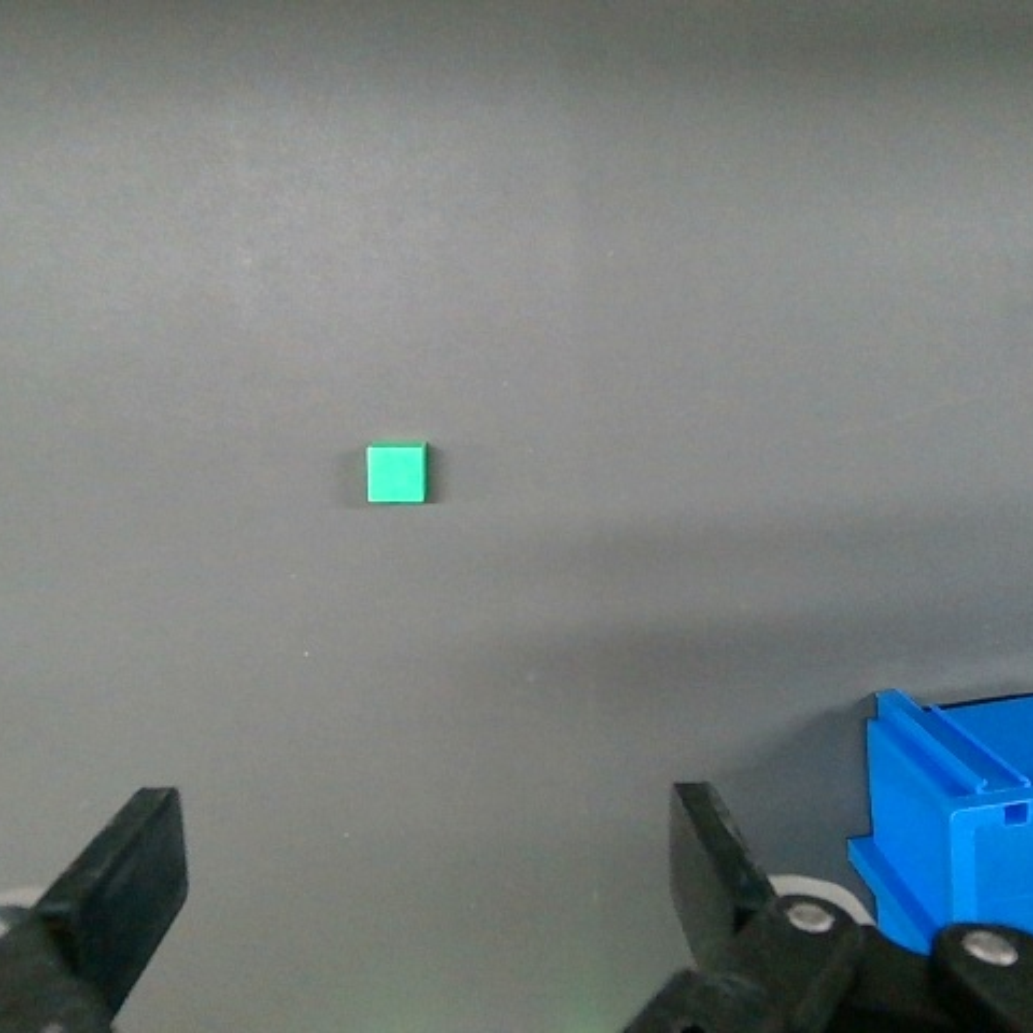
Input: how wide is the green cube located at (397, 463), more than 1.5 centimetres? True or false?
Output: true
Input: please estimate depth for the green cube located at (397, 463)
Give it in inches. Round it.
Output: 21
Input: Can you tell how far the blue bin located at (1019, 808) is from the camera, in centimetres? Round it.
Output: 45
